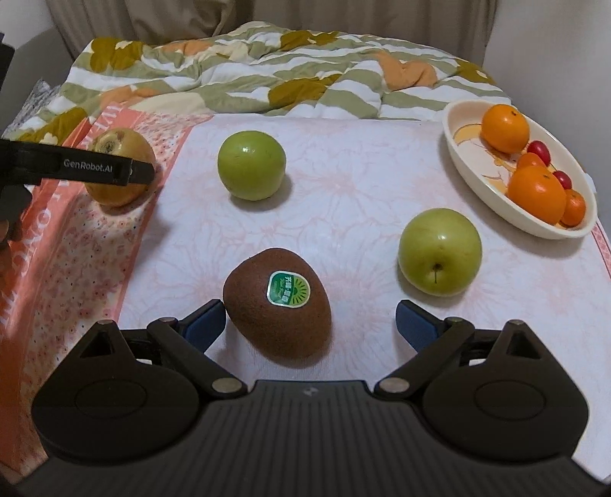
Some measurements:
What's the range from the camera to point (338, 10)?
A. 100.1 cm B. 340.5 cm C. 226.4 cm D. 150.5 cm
A.

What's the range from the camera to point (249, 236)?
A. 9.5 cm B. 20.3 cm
B.

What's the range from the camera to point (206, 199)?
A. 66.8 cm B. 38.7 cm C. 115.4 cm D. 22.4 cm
D.

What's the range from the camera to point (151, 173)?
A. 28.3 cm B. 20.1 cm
B.

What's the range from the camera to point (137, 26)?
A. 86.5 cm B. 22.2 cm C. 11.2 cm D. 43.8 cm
A.

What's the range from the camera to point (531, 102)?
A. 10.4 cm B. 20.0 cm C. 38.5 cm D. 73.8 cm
D.

